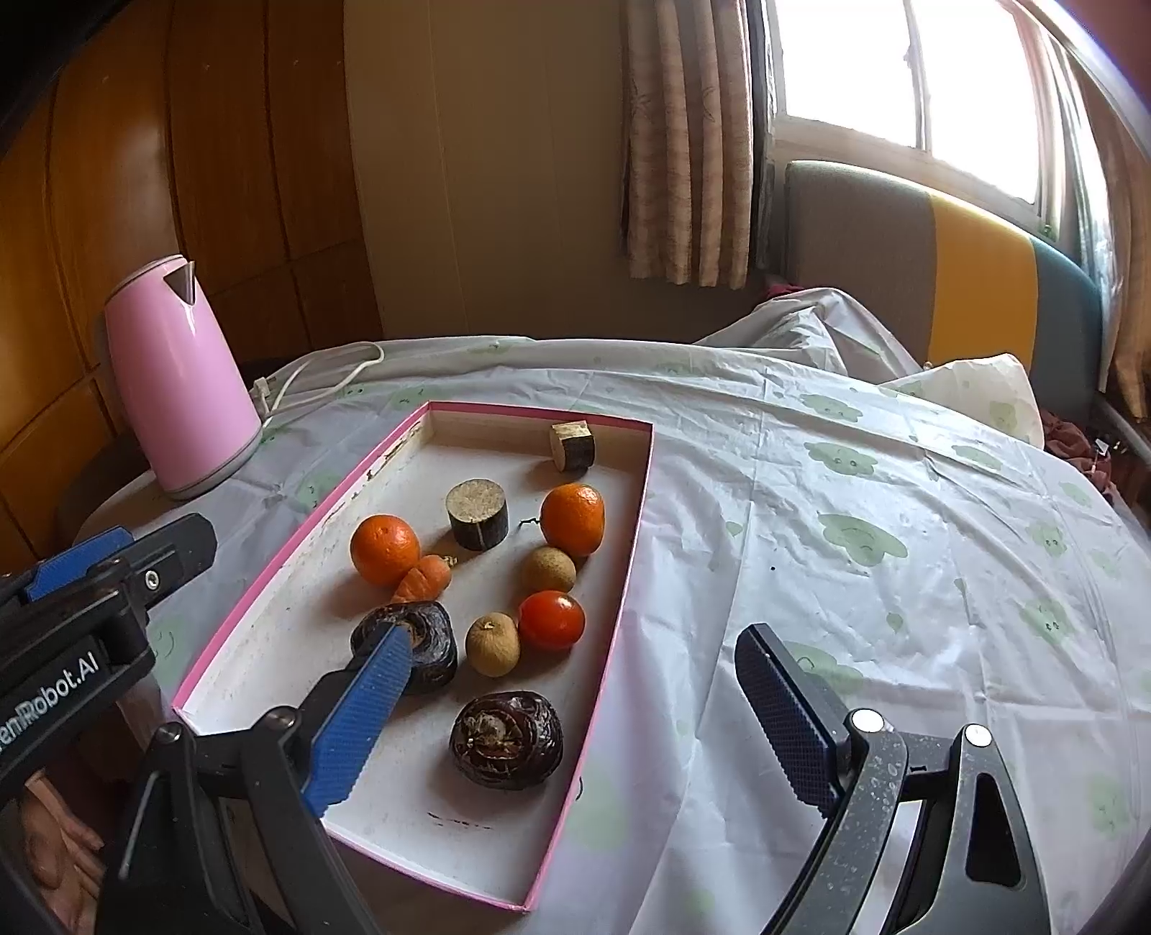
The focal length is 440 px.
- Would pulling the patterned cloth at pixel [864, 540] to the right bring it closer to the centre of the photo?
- no
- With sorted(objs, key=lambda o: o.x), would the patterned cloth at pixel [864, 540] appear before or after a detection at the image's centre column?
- after
